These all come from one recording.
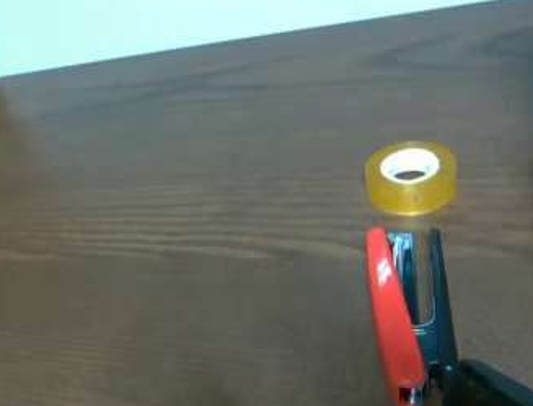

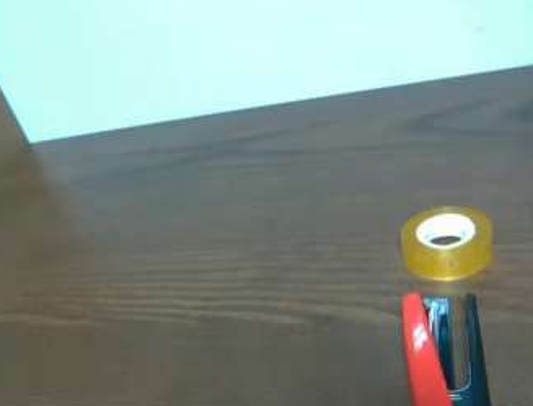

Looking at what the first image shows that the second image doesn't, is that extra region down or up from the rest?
down

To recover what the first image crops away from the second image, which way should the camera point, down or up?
up

